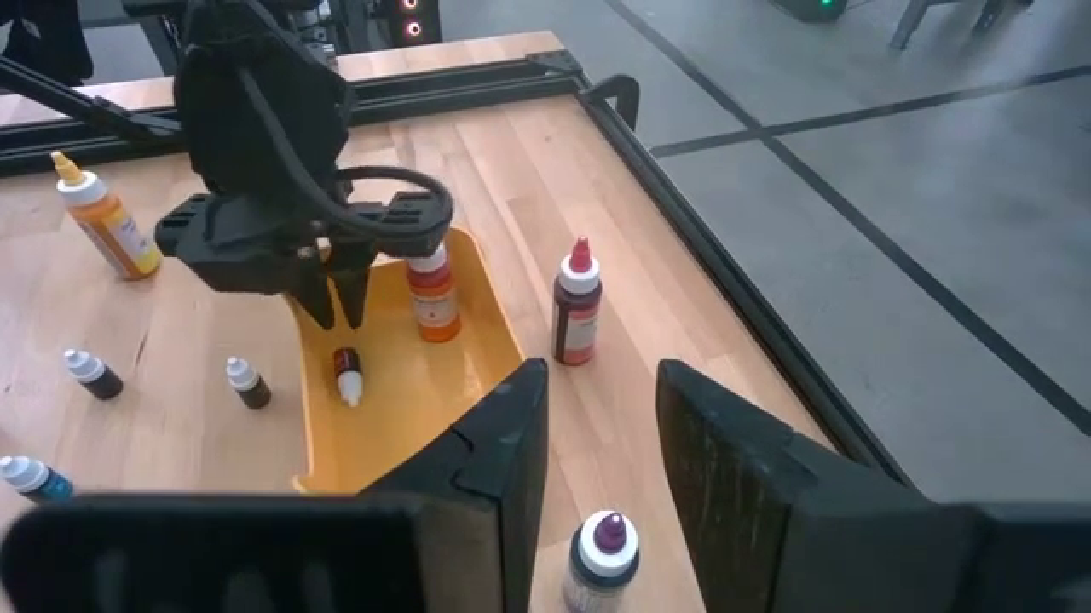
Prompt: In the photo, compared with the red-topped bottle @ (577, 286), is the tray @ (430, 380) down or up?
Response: Down.

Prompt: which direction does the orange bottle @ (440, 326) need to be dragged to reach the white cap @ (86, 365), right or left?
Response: Left.

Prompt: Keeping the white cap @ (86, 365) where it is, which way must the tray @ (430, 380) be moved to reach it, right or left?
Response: Left.

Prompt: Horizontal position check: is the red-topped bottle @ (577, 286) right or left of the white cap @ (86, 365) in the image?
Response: Right.

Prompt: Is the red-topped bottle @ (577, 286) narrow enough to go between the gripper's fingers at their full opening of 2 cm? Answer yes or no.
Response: No.

